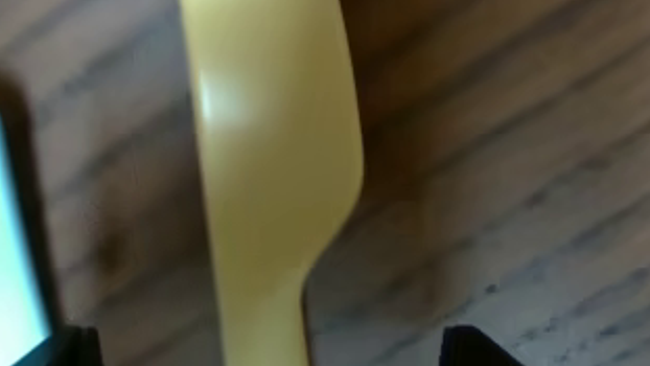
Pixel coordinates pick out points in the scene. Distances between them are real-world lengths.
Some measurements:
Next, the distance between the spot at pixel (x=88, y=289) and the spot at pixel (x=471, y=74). 6.8 cm
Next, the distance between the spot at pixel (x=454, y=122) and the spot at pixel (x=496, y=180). 1.1 cm
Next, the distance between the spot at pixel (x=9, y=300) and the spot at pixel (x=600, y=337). 9.2 cm
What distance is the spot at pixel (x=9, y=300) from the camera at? 10.5 cm
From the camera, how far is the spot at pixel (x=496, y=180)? 10.3 cm
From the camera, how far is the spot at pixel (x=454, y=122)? 10.0 cm
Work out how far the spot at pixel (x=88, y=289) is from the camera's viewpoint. 10.9 cm
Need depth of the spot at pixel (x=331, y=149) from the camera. 9.8 cm
